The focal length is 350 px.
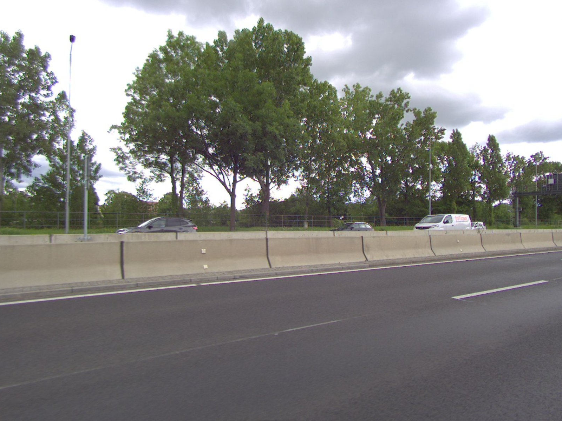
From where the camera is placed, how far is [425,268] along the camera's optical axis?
30.9 ft

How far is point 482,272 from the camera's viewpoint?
30.3 ft

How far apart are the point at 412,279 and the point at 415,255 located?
4229 millimetres

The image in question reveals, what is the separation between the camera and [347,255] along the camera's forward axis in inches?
410

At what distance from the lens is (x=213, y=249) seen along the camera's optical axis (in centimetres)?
816

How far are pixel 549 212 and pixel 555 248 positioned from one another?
267 ft

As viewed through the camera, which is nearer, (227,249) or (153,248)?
(153,248)

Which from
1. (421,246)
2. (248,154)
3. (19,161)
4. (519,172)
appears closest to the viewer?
(421,246)

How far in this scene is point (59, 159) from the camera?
29.7 m

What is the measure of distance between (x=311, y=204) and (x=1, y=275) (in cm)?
4319

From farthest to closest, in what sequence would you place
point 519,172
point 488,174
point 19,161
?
point 519,172 > point 488,174 > point 19,161

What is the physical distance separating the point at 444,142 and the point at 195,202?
138 feet

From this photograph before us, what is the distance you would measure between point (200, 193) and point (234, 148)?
1587 cm

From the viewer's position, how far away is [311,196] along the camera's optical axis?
132ft

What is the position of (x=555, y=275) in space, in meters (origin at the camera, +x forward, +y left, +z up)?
(8.85, -6.83, -1.57)

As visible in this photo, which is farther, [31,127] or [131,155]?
[131,155]

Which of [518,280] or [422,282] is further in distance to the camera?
[518,280]

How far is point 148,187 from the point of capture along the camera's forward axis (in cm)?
3419

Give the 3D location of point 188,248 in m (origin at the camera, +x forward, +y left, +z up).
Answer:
(7.79, 2.11, -0.82)

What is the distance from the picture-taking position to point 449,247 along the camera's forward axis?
13461 mm

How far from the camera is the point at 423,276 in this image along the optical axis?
8.31 metres

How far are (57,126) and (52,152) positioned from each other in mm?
3767

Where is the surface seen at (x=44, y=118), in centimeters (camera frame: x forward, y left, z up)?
(2861, 2000, 751)
